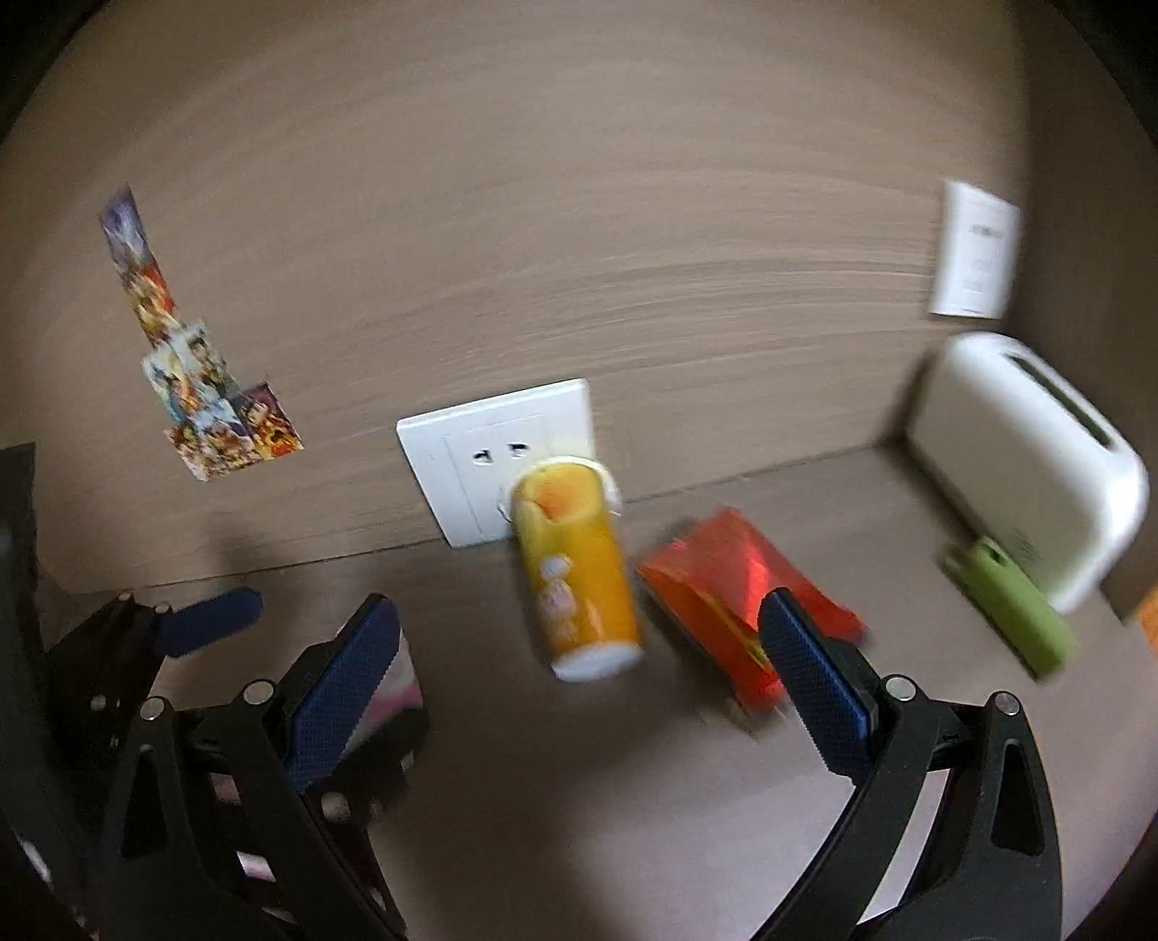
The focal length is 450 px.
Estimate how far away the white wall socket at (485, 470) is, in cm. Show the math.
Physical size ~ 8.3 cm
Endpoints: (421, 486), (594, 444)
Size in the image = sqrt((594 - 421)**2 + (486 - 444)**2) = 178 px
Depth = focal length * physical size / size in the image = 450 * 8.3 / 178 = 21.0 cm
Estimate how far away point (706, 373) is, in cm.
19.9
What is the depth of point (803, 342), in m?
0.194
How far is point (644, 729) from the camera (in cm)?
14.5
